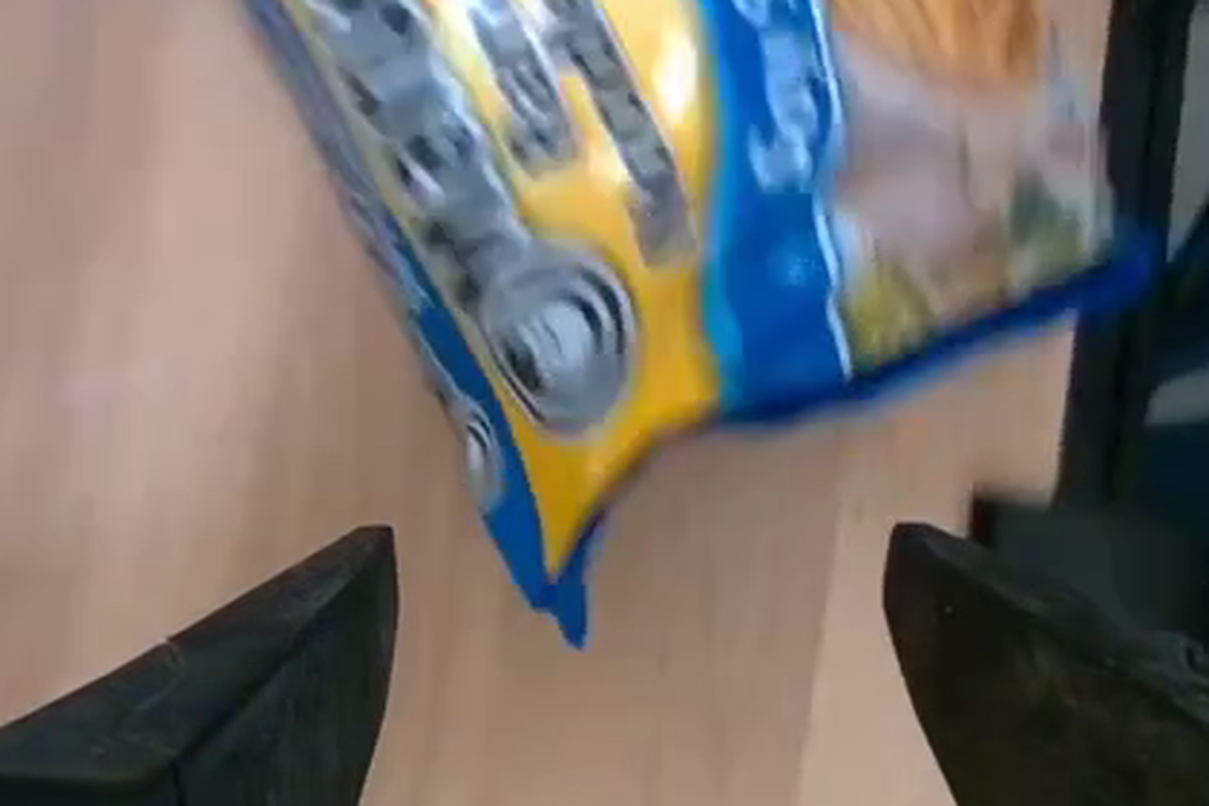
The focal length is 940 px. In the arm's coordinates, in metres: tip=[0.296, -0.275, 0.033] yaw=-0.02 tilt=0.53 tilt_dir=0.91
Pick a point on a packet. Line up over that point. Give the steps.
Packet: pixel (703, 122)
Where the gripper would land: (616, 574)
Offset right in the image: about 0.008 m
Offset up in the image: about 0.056 m
Image right, in the arm's axes = (cos(yaw), sin(yaw)) = (cos(-0.02), sin(-0.02)) = (1.000, -0.020)
Image up, in the arm's axes = (-sin(yaw), cos(yaw)) = (0.020, 1.000)
Move = offset right * image right + offset up * image up = 0.008 * (1.000, -0.020) + 0.056 * (0.020, 1.000) = (0.009, 0.056) m
New position = tip + move = (0.296, -0.275) + (0.009, 0.056) = (0.305, -0.219) m
Distance to move = sqrt(0.009^2 + 0.056^2) = 0.057 m
Already lined up (within 0.02 m)? 0.057 >= 0.02, so no
